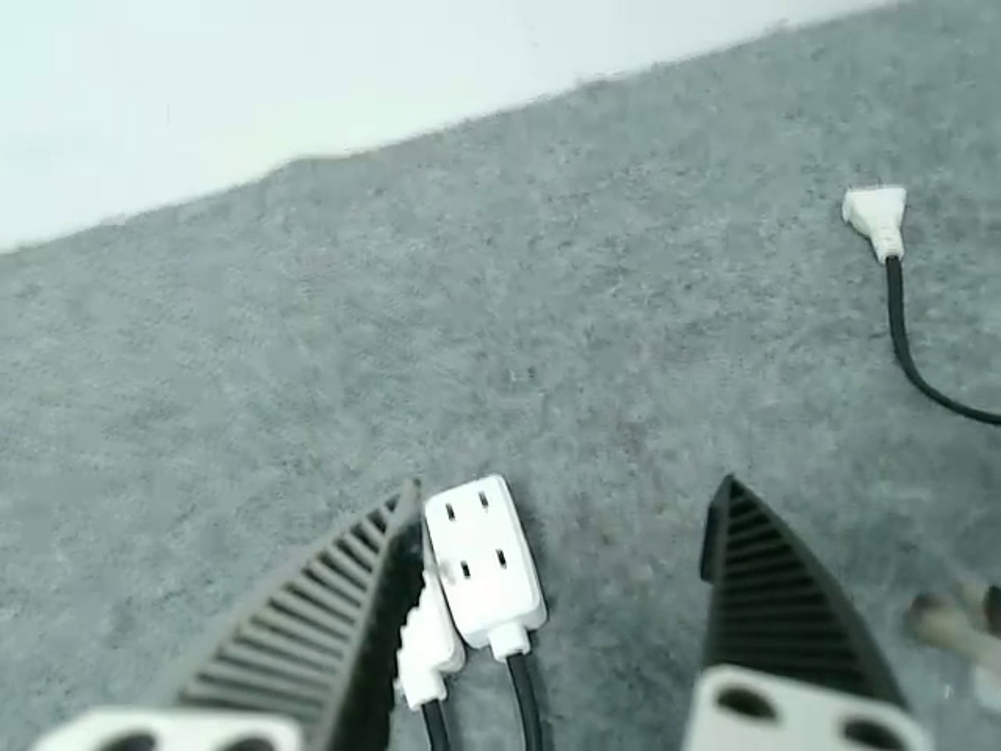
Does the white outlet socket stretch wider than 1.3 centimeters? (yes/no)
Yes
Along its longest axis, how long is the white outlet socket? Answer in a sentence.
Measured along its longest side, the white outlet socket is about 5.6 centimeters.
